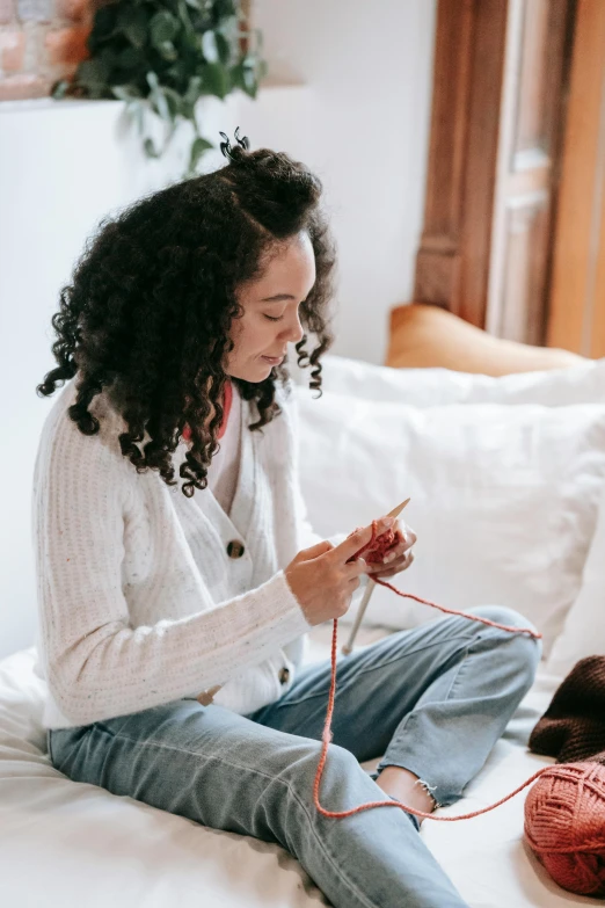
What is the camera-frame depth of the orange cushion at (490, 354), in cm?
216.0
